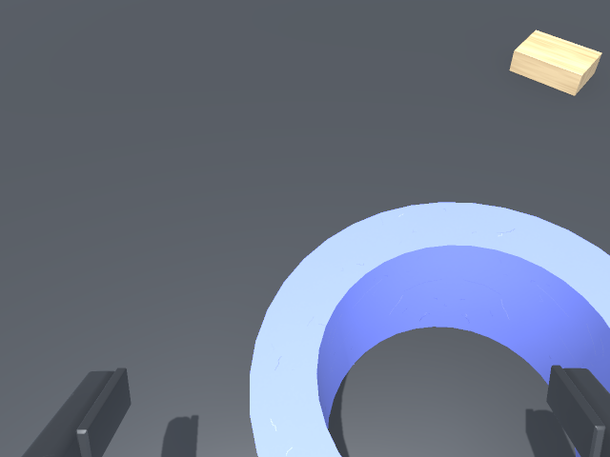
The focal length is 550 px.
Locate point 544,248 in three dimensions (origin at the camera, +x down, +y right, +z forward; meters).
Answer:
(0.006, 0.068, 0.153)

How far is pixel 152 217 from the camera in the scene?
23.8 cm

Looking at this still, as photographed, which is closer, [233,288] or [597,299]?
[597,299]

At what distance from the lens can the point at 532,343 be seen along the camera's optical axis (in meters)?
0.174

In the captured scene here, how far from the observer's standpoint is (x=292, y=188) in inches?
9.52

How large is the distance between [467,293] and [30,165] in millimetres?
209

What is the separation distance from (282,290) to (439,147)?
0.132m

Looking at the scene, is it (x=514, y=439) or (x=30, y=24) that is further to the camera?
(x=30, y=24)

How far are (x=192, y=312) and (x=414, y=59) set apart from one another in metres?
0.182

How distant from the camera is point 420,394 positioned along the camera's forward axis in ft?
0.585

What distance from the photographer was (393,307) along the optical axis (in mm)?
177

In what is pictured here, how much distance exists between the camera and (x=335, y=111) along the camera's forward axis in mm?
273

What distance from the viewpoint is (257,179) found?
0.811ft

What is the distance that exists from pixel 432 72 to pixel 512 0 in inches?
3.51

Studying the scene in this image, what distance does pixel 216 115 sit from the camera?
0.912 feet

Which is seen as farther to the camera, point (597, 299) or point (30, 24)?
point (30, 24)

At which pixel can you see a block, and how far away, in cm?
(555,62), 26.3 cm

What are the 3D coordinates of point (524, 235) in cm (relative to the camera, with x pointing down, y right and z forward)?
(0.2, 6.4, 15.6)
